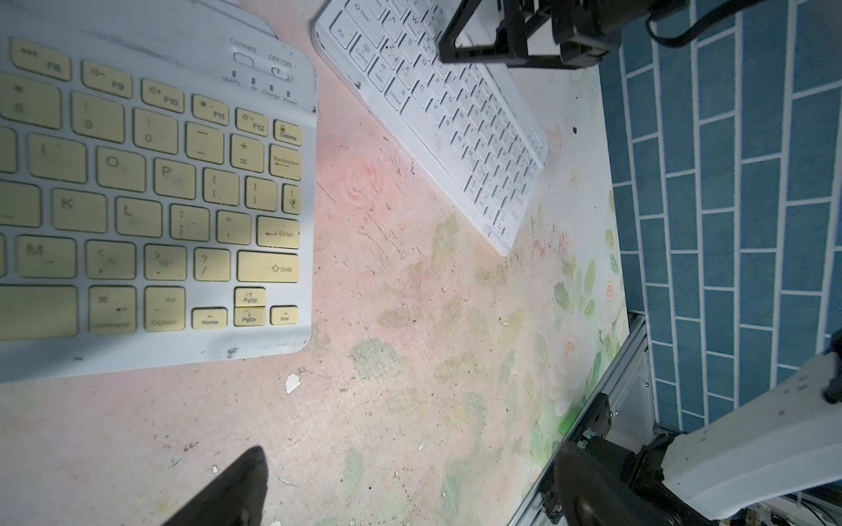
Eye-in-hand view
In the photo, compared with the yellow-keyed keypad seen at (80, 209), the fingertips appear lower.
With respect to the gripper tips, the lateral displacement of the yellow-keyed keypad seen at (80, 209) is 4.9 inches to the left.
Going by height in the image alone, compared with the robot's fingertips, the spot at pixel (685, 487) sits lower.
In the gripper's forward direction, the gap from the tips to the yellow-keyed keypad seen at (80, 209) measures 1.9 inches.
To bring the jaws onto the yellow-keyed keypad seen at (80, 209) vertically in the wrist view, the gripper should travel 2.4 inches up.
